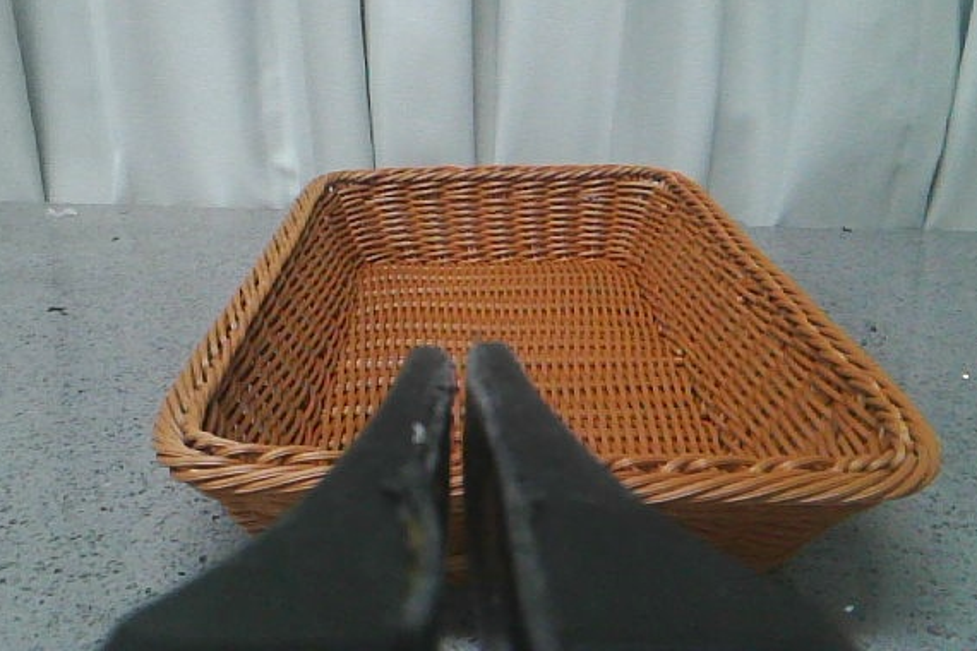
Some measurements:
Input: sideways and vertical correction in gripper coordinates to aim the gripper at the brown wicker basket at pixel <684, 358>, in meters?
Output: Right by 0.115 meters, down by 0.142 meters.
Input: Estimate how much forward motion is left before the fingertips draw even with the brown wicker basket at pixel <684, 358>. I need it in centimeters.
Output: 26.0 centimeters.
